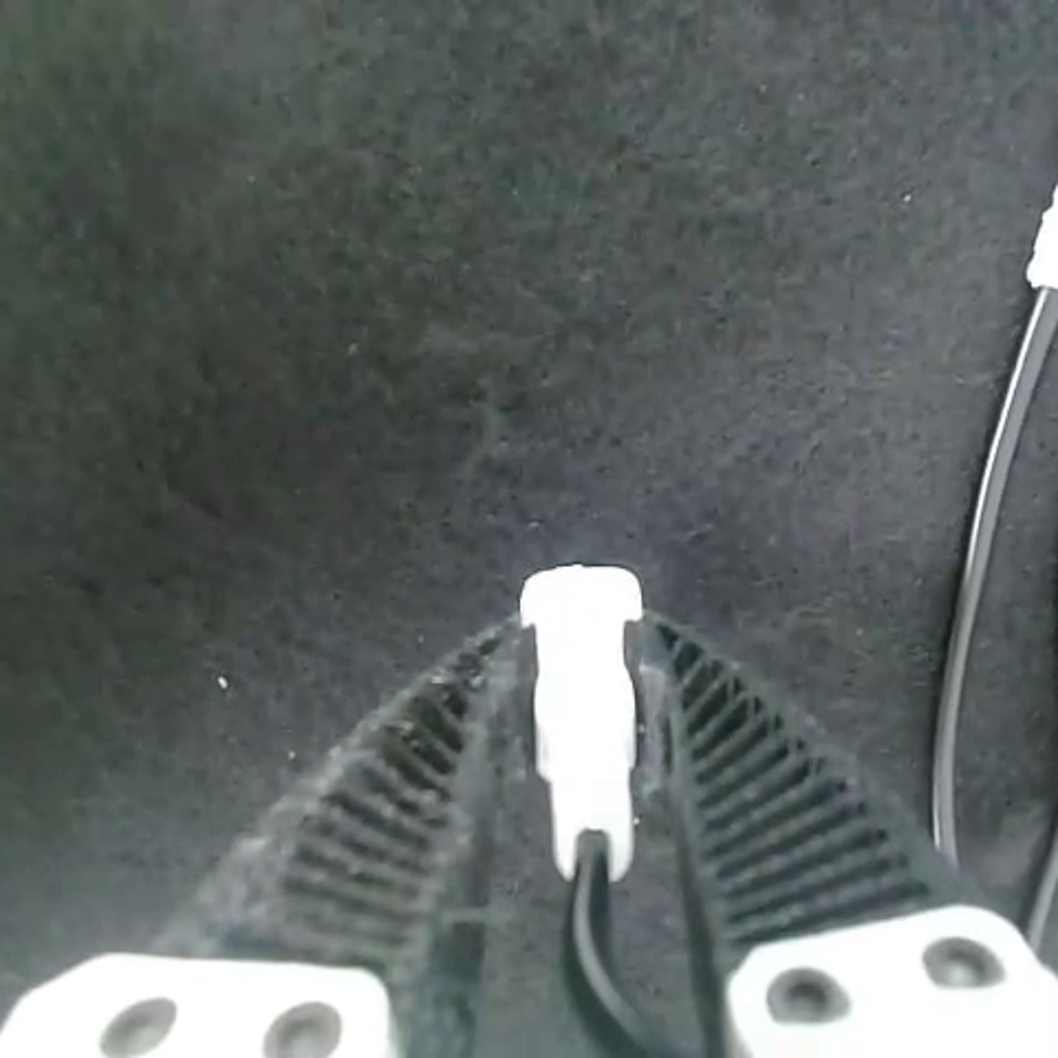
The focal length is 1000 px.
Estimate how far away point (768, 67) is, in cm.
13.9
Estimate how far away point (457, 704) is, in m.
0.111
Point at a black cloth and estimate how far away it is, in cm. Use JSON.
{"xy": [369, 309], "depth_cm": 14.5}
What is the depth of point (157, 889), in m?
0.169
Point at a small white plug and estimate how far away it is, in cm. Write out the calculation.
Location: (580, 607)
Edges: (536, 722), (635, 722)
Apparent size = 635 - 536 = 99 px
Actual size ≈ 1.2 cm
Depth = focal length × actual size / apparent size = 1000 × 1.2 / 99 = 12.1 cm
